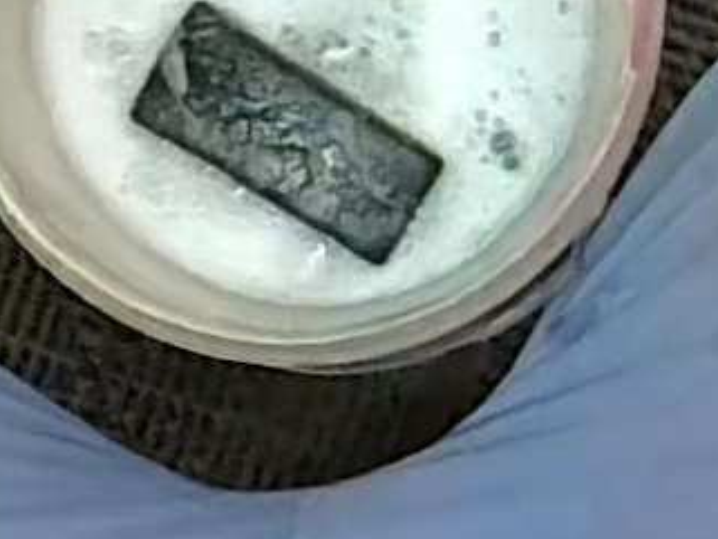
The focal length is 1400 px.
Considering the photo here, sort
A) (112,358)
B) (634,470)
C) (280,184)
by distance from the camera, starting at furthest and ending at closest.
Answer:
(112,358)
(280,184)
(634,470)

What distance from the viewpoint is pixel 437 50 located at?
685 mm

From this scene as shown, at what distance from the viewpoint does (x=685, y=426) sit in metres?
0.55

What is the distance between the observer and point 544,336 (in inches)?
24.45

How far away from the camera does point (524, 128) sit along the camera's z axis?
0.69m

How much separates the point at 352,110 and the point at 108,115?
118 mm

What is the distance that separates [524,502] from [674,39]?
15.25 inches

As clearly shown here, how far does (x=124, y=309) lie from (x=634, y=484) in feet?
0.72

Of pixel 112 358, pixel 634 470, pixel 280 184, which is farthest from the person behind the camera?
pixel 112 358

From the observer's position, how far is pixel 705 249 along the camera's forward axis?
0.56 metres

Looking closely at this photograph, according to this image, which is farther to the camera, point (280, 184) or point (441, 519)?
point (280, 184)

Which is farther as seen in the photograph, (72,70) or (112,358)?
(112,358)

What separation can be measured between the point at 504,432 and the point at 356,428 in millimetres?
316

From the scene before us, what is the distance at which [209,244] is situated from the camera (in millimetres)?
680

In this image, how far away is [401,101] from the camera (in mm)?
689

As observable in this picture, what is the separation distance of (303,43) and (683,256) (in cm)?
22.6

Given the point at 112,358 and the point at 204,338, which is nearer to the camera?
the point at 204,338

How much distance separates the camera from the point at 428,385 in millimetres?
883

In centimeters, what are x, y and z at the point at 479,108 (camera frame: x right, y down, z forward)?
(5.9, -7.9, 68.7)

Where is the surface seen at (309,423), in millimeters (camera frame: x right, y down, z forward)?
(-31, 99, 902)

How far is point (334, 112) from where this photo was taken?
0.68 m

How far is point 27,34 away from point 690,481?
368 mm

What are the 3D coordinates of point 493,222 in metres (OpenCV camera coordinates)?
(0.065, -0.023, 0.680)
